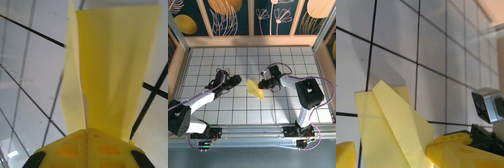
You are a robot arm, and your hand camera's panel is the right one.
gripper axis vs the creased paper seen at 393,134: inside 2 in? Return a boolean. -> False
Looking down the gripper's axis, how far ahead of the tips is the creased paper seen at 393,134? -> Estimated 0.116 m.
